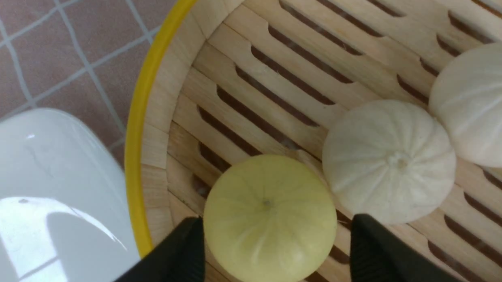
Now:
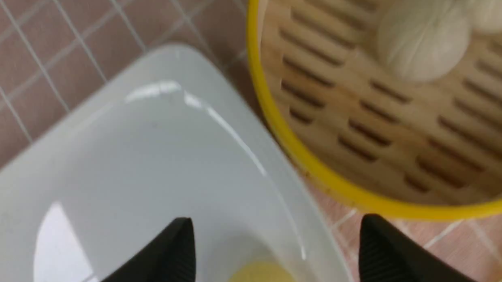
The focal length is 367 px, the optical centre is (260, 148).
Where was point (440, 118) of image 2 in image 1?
hidden
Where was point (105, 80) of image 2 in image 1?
out of view
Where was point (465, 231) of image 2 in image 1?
out of view
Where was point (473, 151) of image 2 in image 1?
out of view
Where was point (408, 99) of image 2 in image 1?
hidden
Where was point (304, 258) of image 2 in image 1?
out of view
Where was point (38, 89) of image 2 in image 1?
out of view
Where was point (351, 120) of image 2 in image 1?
hidden
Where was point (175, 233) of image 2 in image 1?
on the gripper
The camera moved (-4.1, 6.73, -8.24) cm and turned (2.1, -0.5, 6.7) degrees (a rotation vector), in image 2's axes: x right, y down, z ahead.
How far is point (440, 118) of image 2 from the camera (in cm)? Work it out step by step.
Match in image 1: hidden, so can't triangulate
Depth by eye ≈ 24.8 cm
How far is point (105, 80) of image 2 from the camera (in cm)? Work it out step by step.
Match in image 1: out of view, so can't triangulate
Depth by eye ≈ 30.7 cm
